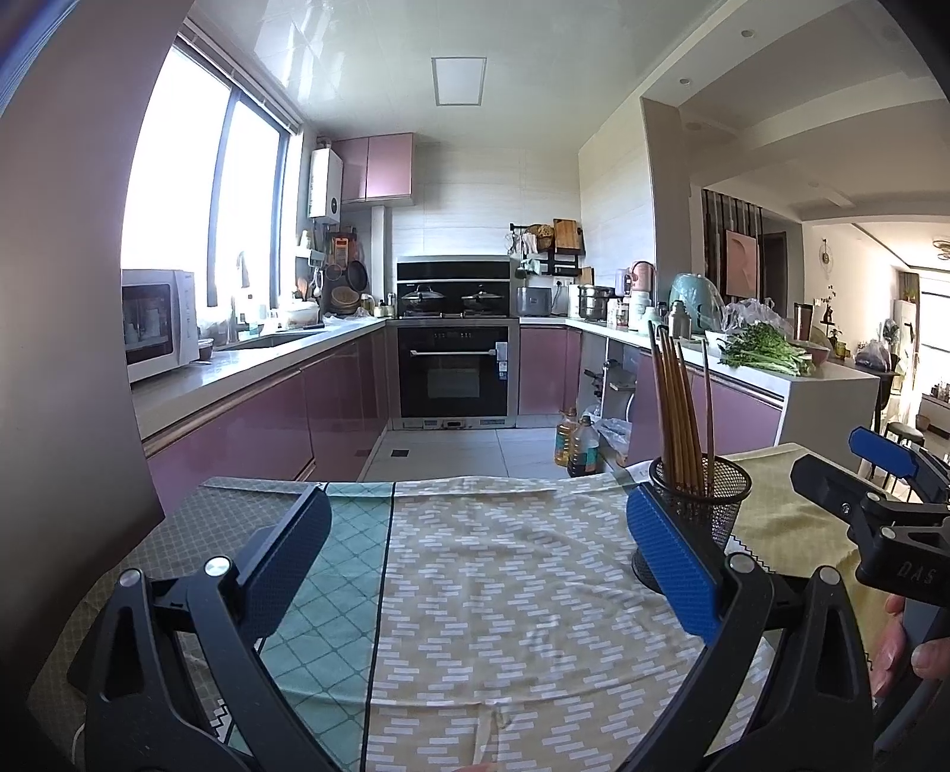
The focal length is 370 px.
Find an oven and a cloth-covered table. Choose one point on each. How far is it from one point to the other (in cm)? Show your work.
Oven: pixel (453, 370), depth ~ 251.1 cm
Cloth-covered table: pixel (505, 623), depth ~ 22.5 cm
Offset across the image ~ 32.4 cm
Depth offset = 251.1 - 22.5 = 228.6 cm
Total distance = sqrt(offset across the image**2 + depth offset**2) = sqrt(32.4**2 + 228.6**2) = 230.9 cm
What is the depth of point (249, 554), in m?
0.07
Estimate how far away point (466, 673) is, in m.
0.18
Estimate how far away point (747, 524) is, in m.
0.30
